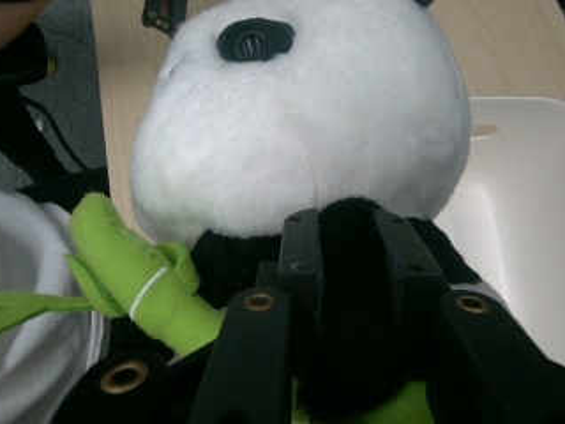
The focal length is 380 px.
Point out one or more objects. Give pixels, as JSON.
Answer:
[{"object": "bamboo", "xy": [129, 264]}, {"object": "white tub", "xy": [549, 228]}]

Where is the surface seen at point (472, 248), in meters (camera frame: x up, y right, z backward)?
(-0.039, 0.205, -0.400)

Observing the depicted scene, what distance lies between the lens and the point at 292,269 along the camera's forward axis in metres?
0.078

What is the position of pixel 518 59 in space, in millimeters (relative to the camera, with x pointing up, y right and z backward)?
(193, 297, -464)

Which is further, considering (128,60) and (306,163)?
(128,60)

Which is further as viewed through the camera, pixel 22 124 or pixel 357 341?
pixel 22 124

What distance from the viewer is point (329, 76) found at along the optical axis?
0.430ft

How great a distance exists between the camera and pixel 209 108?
0.120 metres

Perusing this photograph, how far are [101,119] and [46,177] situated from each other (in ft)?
1.963

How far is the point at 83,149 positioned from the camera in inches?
46.84

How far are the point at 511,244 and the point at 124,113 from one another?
0.451m

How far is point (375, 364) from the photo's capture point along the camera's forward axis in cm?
8.1

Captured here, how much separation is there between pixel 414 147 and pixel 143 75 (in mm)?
427

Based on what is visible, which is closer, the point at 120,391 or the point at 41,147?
the point at 120,391

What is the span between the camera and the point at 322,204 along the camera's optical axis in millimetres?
119

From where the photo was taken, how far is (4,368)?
38.8 centimetres

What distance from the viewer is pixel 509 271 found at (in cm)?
37.1

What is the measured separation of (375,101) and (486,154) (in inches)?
13.15
